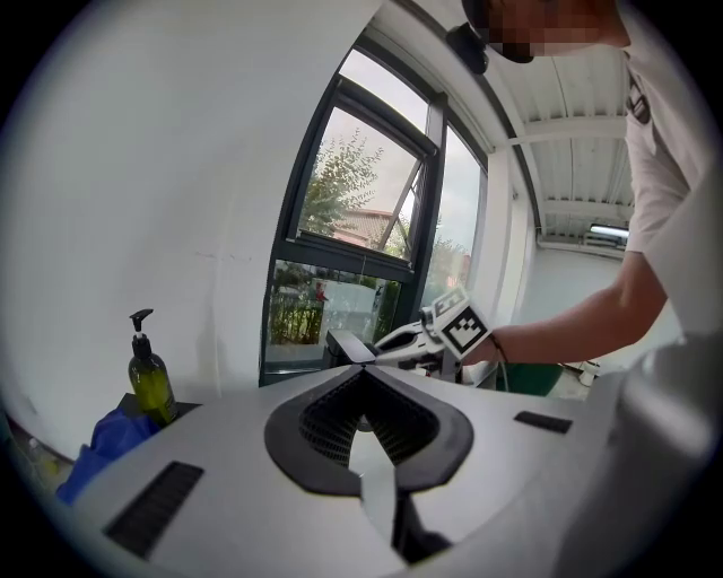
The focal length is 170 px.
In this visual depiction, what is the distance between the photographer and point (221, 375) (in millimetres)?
296

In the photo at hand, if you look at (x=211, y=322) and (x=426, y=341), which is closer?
(x=426, y=341)

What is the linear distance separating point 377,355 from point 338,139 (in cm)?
91.5

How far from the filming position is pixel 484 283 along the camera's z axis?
130.8 centimetres

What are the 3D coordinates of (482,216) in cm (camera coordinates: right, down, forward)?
(131.7, -74.7, 156.0)

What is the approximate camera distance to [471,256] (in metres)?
1.598

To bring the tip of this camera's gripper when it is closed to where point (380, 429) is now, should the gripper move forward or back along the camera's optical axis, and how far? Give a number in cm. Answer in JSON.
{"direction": "back", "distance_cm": 2.3}

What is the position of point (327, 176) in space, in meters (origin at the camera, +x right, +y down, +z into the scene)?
(-0.157, -0.481, 0.677)

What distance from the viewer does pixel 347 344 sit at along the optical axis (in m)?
0.247

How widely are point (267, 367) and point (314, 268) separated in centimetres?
54.9

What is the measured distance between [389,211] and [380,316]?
619 millimetres

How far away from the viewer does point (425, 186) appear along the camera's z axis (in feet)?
2.992

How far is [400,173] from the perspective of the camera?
886mm

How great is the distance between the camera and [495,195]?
123.9 centimetres

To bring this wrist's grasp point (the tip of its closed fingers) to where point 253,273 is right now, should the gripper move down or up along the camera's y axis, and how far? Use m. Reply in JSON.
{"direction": "up", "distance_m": 0.075}

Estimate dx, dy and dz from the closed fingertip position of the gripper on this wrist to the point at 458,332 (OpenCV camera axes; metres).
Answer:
(0.121, 0.011, 0.097)

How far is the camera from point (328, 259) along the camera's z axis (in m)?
0.679

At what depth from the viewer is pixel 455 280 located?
4.839 ft

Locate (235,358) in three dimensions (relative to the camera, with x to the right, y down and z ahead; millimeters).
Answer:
(-286, 168, 314)

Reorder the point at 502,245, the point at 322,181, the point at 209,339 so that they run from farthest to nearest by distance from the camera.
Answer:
the point at 502,245, the point at 322,181, the point at 209,339

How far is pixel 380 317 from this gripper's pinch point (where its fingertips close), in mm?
945

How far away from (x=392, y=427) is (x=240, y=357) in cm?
39.0

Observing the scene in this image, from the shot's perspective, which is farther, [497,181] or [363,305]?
[497,181]

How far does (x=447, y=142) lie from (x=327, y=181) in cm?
125.5

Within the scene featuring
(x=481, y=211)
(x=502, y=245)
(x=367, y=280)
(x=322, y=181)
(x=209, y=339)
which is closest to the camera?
(x=209, y=339)

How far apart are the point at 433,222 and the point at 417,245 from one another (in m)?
0.162

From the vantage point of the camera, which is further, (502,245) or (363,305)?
(502,245)
